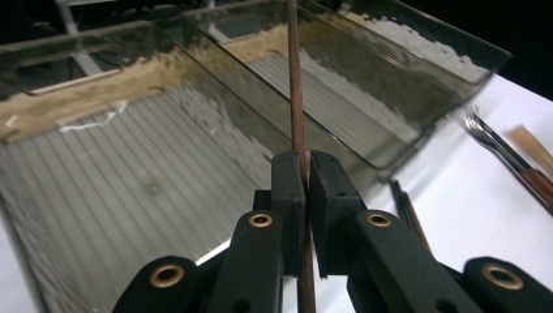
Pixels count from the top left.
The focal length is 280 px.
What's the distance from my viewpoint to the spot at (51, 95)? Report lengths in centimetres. 25.4 cm.
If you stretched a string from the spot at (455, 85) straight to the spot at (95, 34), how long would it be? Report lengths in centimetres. 35.5 cm.
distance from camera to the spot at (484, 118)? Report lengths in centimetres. 39.9 cm.
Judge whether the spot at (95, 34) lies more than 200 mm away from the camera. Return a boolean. True
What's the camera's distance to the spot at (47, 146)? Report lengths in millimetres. 248 mm.
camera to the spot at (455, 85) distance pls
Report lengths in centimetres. 29.9 cm.
